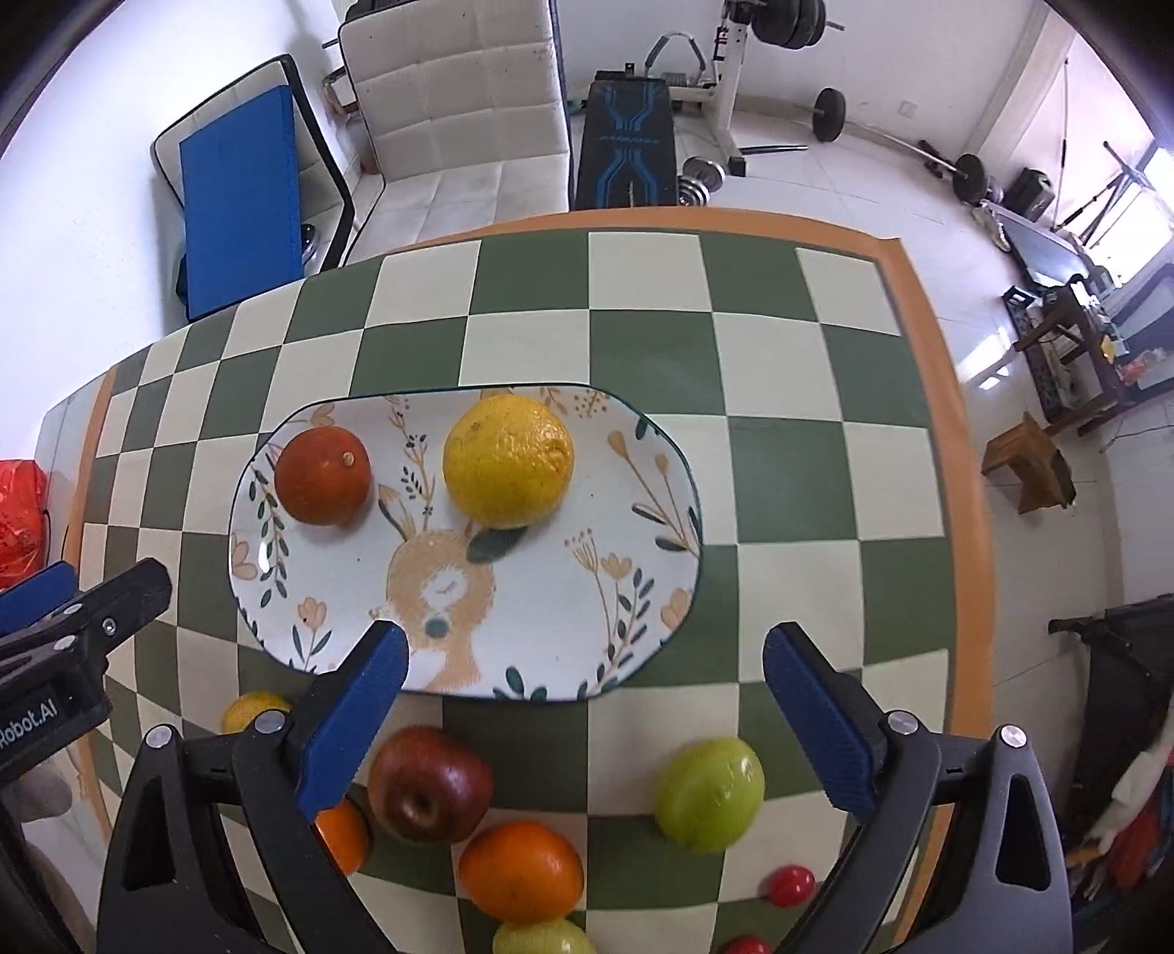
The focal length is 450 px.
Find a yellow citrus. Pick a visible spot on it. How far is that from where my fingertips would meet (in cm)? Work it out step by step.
Where the fingertips would meet: at (587, 622), depth ~ 12.9 cm
Yellow citrus: at (506, 461), depth ~ 18.7 cm
Ahead = object depth - fingertip depth = 18.7 - 12.9 = 5.8 cm
Right of the fingertips ~ -3.3 cm
Down from the fingertips ~ -5.2 cm
Straight-line distance = sqrt(ahead**2 + right**2 + down**2) = sqrt(5.8**2 + (-3.3)**2 + (-5.2)**2) = 8.5 cm
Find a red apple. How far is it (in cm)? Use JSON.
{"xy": [429, 784], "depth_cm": 16.4}
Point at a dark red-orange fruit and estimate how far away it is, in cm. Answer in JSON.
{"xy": [323, 478], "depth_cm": 19.8}
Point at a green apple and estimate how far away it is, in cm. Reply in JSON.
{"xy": [709, 794], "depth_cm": 16.7}
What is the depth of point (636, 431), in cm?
22.8
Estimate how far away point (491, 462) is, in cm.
18.6
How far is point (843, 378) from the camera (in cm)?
25.9
